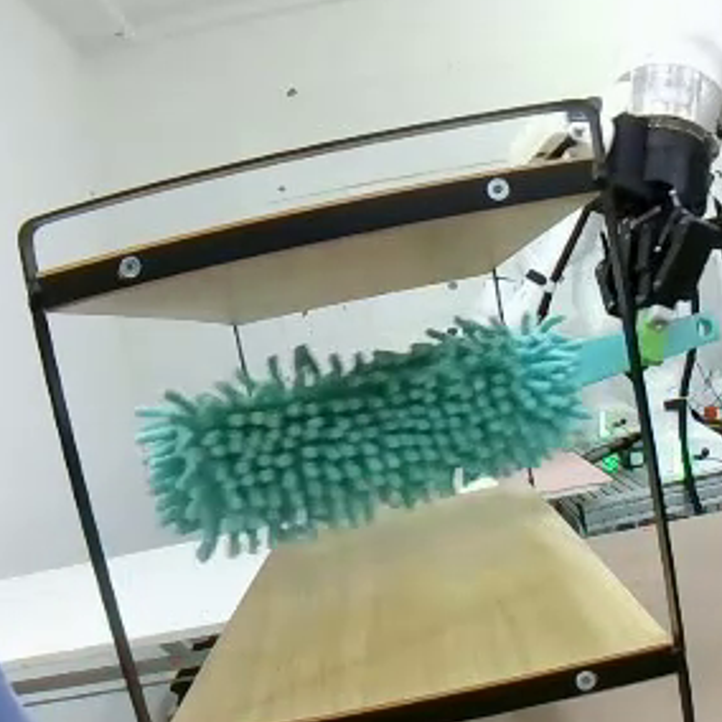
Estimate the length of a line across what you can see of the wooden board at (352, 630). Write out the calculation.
Real span ≈ 19.2 cm
Endpoints: (207, 663), (612, 574)
Span in pixels = √((612 - 207)² + (663 - 574)²) = 415 px
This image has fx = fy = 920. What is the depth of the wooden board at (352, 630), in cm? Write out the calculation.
Depth = focal length × real span / span in pixels = 920 × 19.2 / 415 = 42.6 cm
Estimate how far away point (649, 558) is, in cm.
100.6
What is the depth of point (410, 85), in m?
3.50
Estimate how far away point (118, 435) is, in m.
3.19
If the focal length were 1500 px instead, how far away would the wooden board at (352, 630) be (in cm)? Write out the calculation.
Depth = focal length × real span / span in pixels = 1500 × 19.2 / 415 = 69.4 cm
